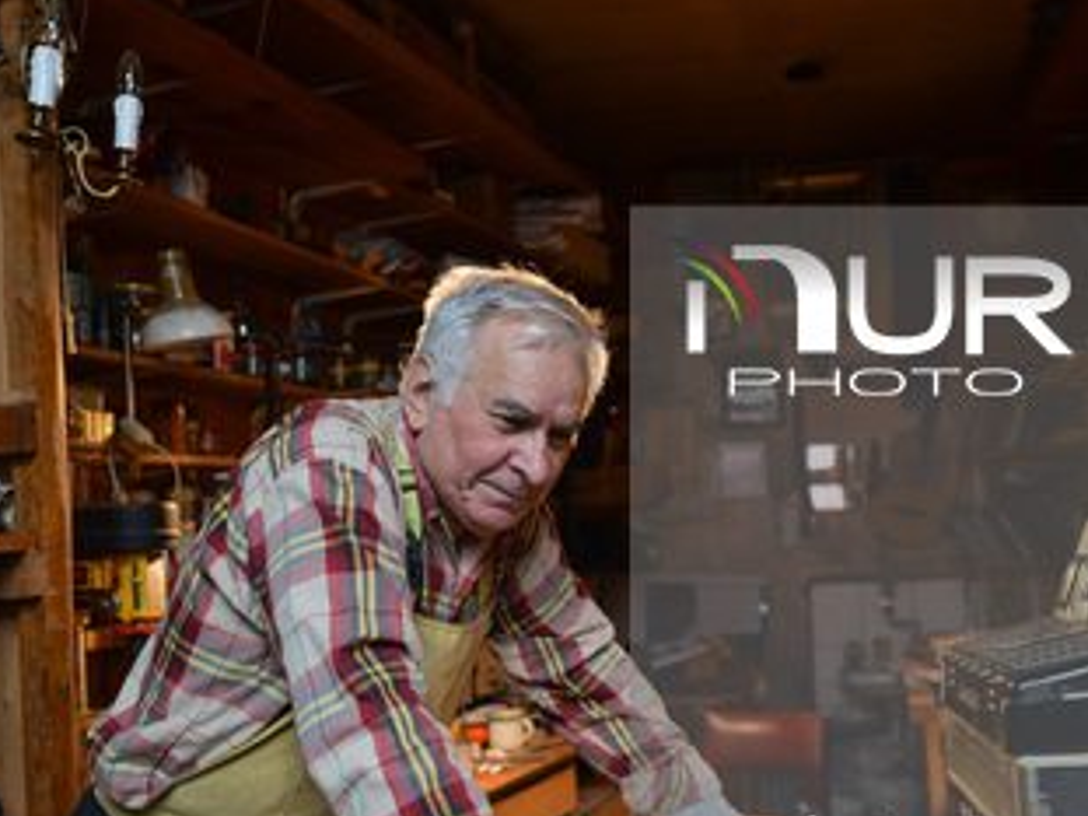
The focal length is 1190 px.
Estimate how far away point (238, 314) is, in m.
3.246
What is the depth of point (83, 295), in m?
2.686
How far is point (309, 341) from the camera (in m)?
3.724
